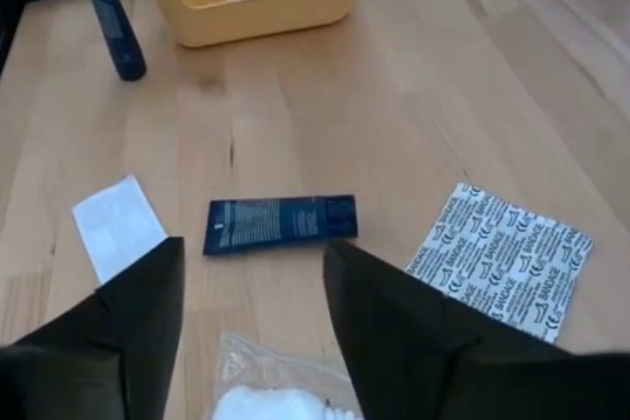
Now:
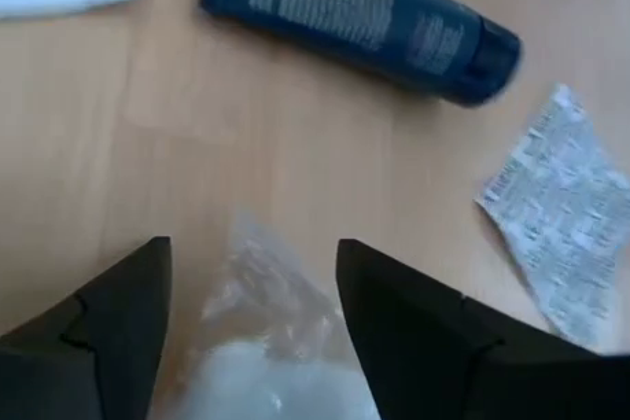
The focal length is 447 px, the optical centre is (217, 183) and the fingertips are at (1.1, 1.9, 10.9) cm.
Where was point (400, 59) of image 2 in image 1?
[292, 237]
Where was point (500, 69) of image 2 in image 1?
[348, 214]
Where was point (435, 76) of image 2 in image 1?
[316, 234]
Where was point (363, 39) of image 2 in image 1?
[271, 237]
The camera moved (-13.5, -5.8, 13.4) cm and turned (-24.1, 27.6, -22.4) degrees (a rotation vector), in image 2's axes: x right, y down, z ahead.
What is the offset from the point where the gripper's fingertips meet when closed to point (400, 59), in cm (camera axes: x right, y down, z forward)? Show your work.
Match in image 1: (292, 237)
Lens distortion: small
Without the rotation = (292, 237) rotated by (24.1, -27.6, 22.4) degrees = (83, 25)
Parallax in x = 83 - 400 = -317 px
Pixels from centre = 83 - 217 = -134 px
Depth = (focal length * move right - pixels from centre * move ahead) / parallax = (447 * (-13.5) - (-134) * 13.4) / (-317) = (-6034.5 - (-1795.6)) / (-317) = -4238.9 / (-317) = 13.4 cm
Right of the camera = (x - centre x) * depth / focal length = (400 - 217) * 13.4 / 447 = 5.5 cm
Down from the camera = (y - centre y) * depth / focal length = (59 - 183) * 13.4 / 447 = -3.7 cm
From the fingertips = (right, down, depth) - fingertips = (5.5, -3.7, 13.4) - (1.1, 1.9, 10.9) = (4.4, -5.6, 2.5) cm
If I closed now, would that point be between the fingertips? no
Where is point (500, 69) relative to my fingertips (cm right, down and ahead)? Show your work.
Match in image 1: (348, 214)
Lens distortion: small
Without the rotation = (348, 214) rotated by (24.1, -27.6, 22.4) degrees = (148, 28)
Parallax in x = 148 - 500 = -352 px
Pixels from centre = 148 - 217 = -69 px
Depth = (focal length * move right - pixels from centre * move ahead) / parallax = (447 * (-13.5) - (-69) * 13.4) / (-352) = (-6034.5 - (-924.6)) / (-352) = -5109.9 / (-352) = 14.5 cm
Right of the camera: about 9.3 cm
Down from the camera: about -3.8 cm
From the fingertips = (right, down, depth) - fingertips = (9.3, -3.8, 14.5) - (1.1, 1.9, 10.9) = (8.2, -5.7, 3.6) cm
If I closed now, would that point be between the fingertips? no
